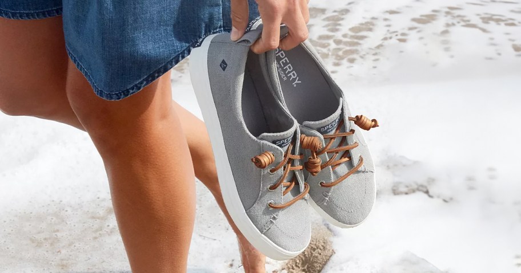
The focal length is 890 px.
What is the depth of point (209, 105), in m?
0.978
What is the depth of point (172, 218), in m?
0.916
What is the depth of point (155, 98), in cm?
88.2
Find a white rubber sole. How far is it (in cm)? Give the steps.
Pixel: (222, 157)
Edge pixels: (191, 53), (272, 258)
Span in the image = √((272 - 191)² + (258 - 53)²) = 220 px
True span ≈ 24.1 cm
Distance from the camera = focal length · true span / span in the image = 890 · 24.1 / 220 = 97.5 cm
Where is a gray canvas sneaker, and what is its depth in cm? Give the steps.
Pixel: (253, 146)
Edge pixels: (215, 35), (289, 257)
Span in the image = √((289 - 215)² + (257 - 35)²) = 234 px
True span ≈ 25.4 cm
Distance from the camera = focal length · true span / span in the image = 890 · 25.4 / 234 = 96.6 cm
